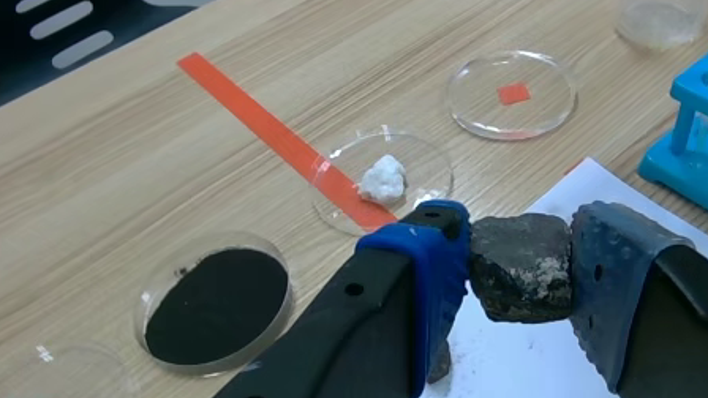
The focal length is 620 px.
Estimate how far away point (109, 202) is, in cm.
41.5
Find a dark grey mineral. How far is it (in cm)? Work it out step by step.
Pixel: (519, 259)
Opposite edges: (520, 215), (520, 321)
Size in pixels = 321 - 215 = 106 px
Physical size ≈ 2.4 cm
Depth = focal length × physical size / size in pixels = 620 × 2.4 / 106 = 14.0 cm
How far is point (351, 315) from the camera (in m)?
0.09
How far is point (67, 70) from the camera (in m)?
1.06
